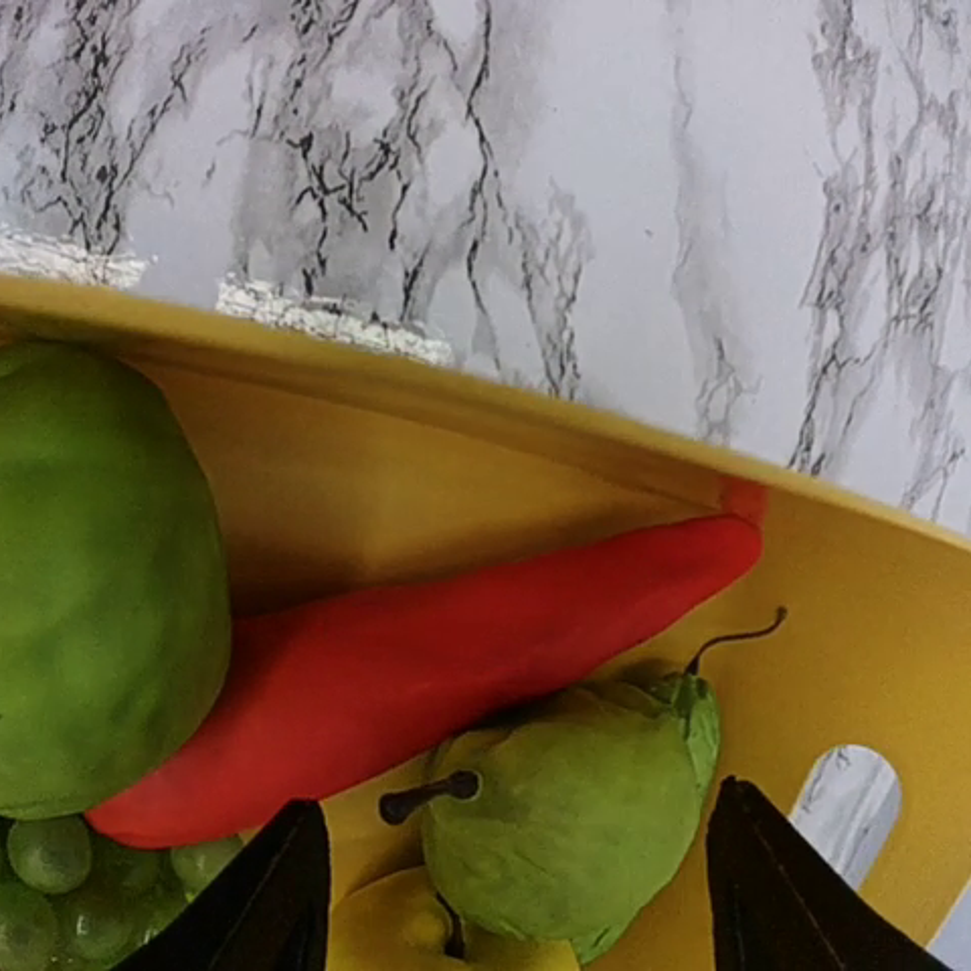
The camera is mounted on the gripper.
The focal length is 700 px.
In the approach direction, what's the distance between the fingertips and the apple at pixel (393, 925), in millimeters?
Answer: 26 millimeters
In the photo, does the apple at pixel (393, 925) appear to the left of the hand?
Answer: yes
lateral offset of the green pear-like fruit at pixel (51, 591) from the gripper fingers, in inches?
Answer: left 2.1 inches
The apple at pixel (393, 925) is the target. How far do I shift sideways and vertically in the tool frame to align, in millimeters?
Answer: left 30 millimeters, down 82 millimeters
